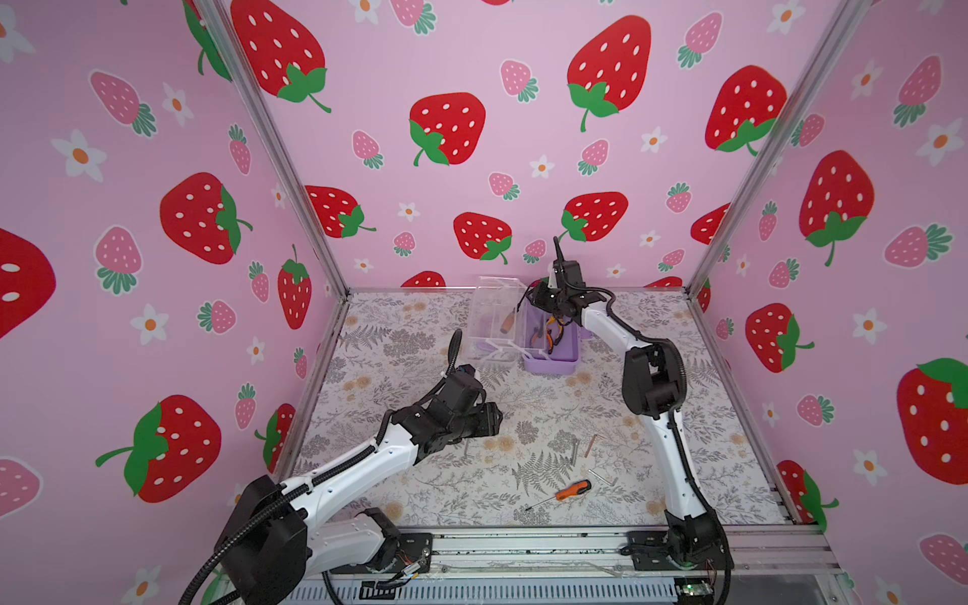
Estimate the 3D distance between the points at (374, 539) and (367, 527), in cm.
2.3
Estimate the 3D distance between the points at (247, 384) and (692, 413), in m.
1.072
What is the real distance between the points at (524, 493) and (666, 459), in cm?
32.8
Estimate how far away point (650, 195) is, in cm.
102.4
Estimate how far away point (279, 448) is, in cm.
93.8
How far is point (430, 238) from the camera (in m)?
1.128
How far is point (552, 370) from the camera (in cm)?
103.6
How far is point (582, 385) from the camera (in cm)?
101.4
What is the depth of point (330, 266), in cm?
117.1
